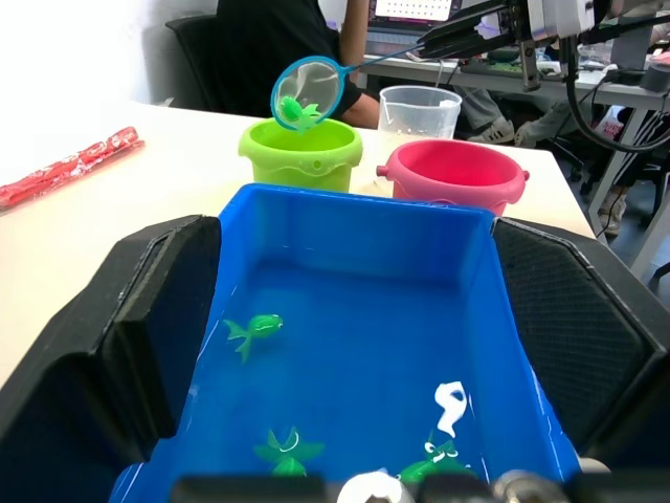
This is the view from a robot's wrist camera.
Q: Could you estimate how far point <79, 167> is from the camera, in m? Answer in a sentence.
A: Point <79, 167> lies at roughly 0.503 meters from the camera.
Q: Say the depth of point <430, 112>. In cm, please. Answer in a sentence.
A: Seen from the camera, point <430, 112> lies at a depth of 46.4 centimeters.
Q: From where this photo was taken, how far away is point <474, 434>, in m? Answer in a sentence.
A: The range from the camera to point <474, 434> is 0.220 meters.
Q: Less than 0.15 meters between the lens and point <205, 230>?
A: Yes
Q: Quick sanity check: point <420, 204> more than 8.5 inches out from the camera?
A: Yes
